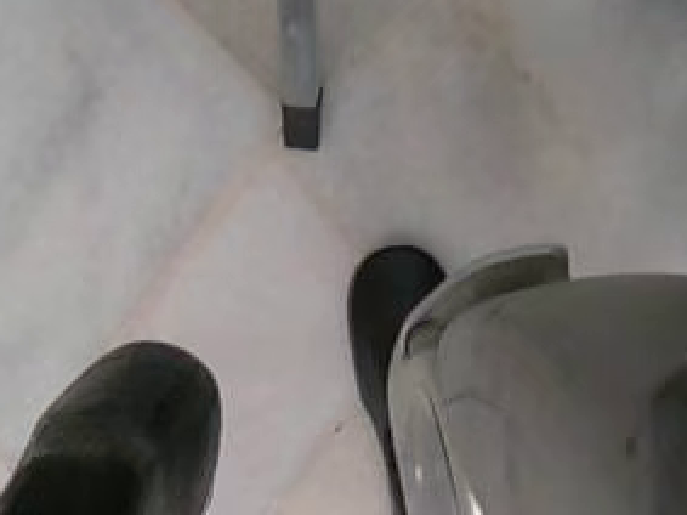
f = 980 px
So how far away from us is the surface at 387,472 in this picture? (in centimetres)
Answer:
61.1
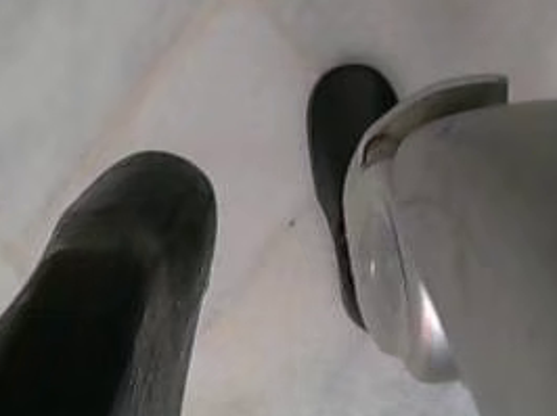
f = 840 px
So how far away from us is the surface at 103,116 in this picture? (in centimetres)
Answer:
61.4
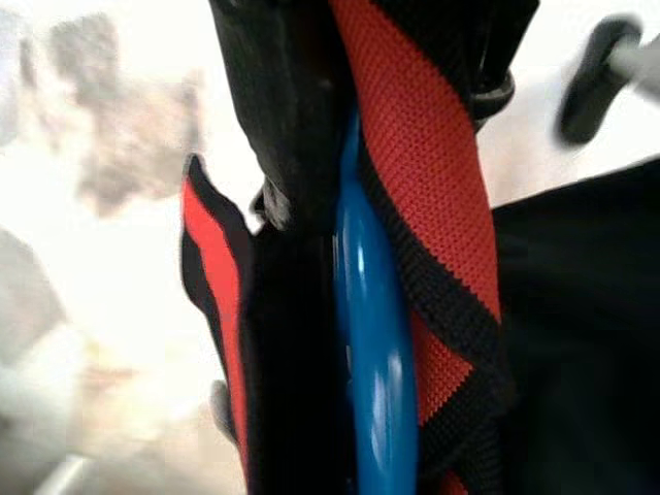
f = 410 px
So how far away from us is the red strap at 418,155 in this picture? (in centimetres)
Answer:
5.5
